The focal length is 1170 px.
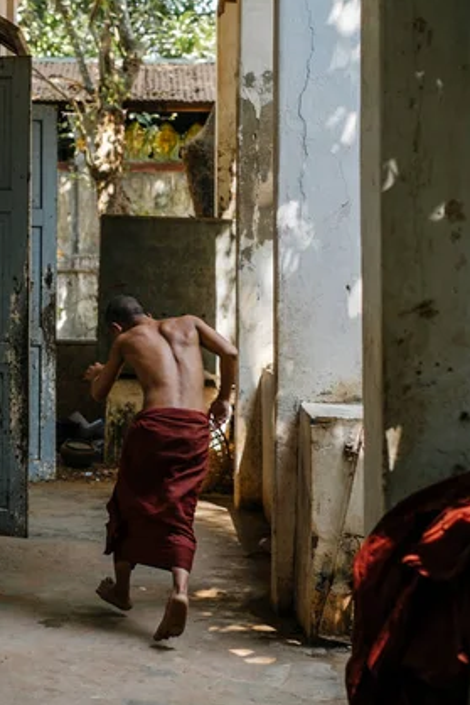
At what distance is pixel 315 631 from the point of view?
5.42 meters

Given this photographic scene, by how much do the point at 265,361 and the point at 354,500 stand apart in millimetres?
3535

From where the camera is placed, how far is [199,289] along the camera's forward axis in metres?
10.6

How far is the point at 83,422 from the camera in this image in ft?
38.7

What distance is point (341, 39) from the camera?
6.07 m

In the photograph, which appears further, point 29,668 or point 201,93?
point 201,93

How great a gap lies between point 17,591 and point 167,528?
1122mm

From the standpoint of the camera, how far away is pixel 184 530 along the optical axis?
19.0 feet

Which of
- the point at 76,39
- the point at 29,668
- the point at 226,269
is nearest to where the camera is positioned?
the point at 29,668

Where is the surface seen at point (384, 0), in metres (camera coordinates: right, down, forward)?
(0.45, -1.06, 3.57)

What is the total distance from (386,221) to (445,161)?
10.1 inches

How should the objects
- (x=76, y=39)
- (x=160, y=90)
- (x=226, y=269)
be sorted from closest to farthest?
(x=226, y=269) → (x=76, y=39) → (x=160, y=90)

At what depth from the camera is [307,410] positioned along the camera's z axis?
18.6ft

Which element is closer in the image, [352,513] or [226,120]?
[352,513]

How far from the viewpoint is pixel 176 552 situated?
569 cm

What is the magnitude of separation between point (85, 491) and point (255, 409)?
1.86 meters

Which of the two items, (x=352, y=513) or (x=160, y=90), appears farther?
(x=160, y=90)

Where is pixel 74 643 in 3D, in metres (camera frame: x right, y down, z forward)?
(-0.74, 1.34, 5.37)

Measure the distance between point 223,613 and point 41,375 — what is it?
4425 mm

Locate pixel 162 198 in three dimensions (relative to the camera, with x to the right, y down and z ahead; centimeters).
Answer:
(-141, -300, 2291)

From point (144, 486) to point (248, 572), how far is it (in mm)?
1472

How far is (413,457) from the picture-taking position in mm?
3525

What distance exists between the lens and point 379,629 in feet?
9.91
